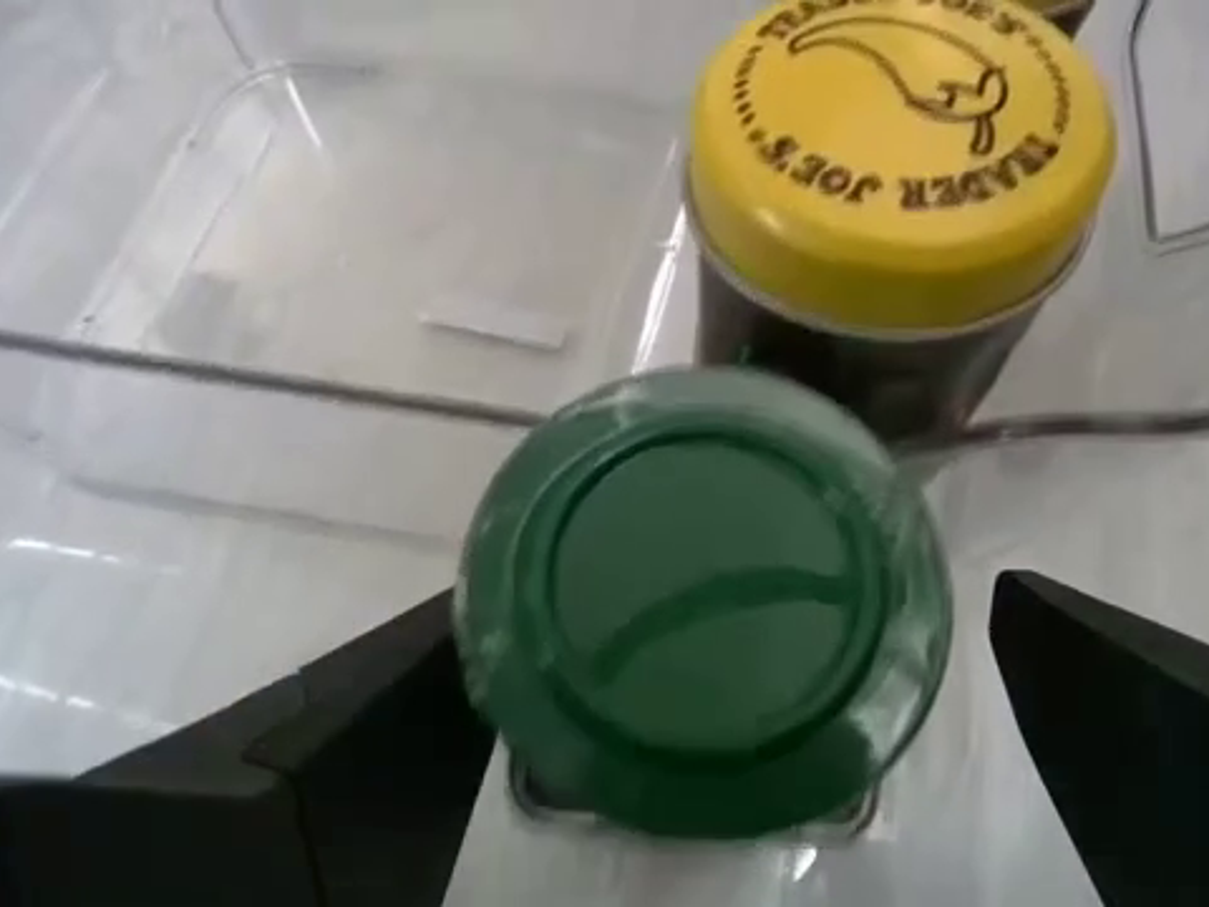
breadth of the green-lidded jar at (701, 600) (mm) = 46
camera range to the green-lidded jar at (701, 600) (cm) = 7.2
